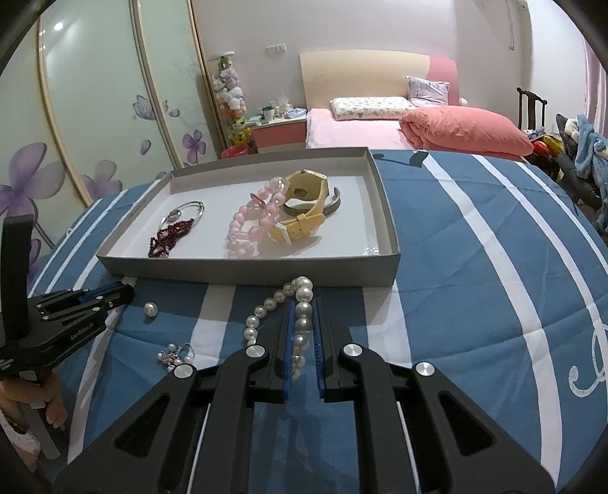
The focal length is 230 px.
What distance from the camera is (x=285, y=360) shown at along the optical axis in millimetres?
74

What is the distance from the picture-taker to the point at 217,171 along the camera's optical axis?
33.7cm

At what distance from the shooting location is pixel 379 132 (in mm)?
1269

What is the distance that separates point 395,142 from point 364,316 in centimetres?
125.7

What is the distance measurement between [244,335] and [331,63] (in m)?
2.151

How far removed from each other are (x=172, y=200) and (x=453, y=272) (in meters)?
0.389

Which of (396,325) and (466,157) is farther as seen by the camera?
(466,157)

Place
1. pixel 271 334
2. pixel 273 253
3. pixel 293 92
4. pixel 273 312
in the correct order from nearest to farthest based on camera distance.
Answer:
pixel 271 334, pixel 273 312, pixel 273 253, pixel 293 92

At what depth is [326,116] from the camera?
5.350 ft

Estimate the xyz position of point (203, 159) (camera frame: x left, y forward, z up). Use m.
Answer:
(0.845, 1.753, 0.731)

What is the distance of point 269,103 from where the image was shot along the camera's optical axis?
187.4 centimetres

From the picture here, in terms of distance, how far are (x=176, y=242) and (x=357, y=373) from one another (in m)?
0.250

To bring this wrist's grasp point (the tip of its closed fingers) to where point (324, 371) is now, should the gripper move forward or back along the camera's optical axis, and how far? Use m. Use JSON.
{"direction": "back", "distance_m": 0.061}

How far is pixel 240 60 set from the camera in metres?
1.564

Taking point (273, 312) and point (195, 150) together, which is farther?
point (195, 150)

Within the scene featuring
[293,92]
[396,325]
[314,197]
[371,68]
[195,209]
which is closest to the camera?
[396,325]

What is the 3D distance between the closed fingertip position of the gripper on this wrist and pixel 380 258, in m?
0.060

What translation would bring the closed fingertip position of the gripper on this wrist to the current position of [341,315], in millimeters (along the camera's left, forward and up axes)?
(-26, 31, -12)

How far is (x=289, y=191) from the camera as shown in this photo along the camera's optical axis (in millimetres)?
245

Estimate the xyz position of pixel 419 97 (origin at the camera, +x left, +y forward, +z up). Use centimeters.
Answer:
(-100.0, 153.8, 128.1)

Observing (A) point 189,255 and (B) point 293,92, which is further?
(B) point 293,92

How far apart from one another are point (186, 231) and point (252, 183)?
118 mm

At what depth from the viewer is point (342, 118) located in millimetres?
1510

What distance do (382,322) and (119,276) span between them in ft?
0.941

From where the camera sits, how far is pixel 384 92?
1650 mm

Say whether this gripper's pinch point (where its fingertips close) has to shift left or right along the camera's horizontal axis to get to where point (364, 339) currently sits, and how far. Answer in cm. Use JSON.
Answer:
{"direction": "right", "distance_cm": 4.0}

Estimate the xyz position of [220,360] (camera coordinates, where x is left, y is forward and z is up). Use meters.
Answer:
(0.058, 0.143, -0.079)
